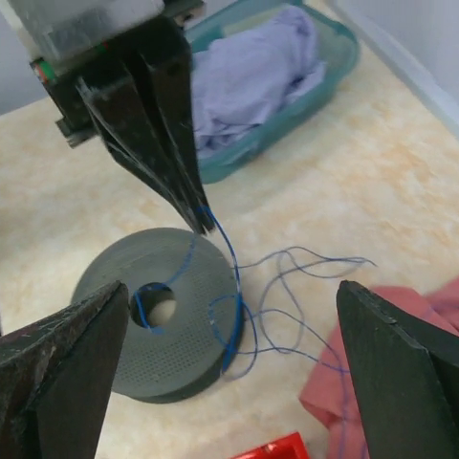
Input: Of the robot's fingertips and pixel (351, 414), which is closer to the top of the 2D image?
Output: the robot's fingertips
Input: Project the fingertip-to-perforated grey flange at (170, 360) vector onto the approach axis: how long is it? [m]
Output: 0.099
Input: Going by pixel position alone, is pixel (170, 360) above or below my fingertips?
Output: below
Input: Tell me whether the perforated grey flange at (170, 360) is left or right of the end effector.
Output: left
